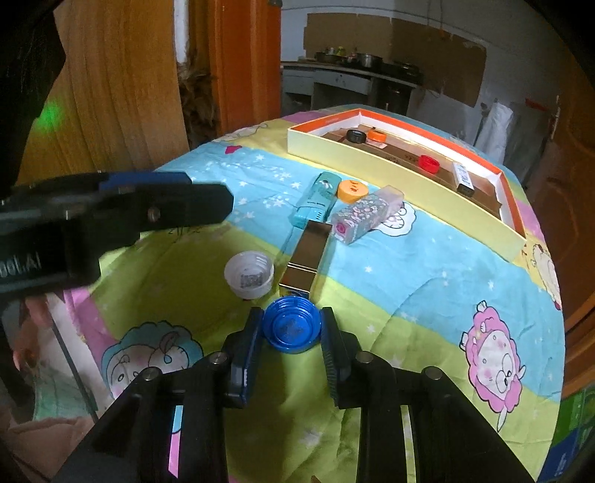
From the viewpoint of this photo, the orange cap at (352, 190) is 0.20 m away.
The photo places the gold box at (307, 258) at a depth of 0.14 m.
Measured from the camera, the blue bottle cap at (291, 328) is 0.11 m away.
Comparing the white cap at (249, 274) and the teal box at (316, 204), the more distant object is the teal box.
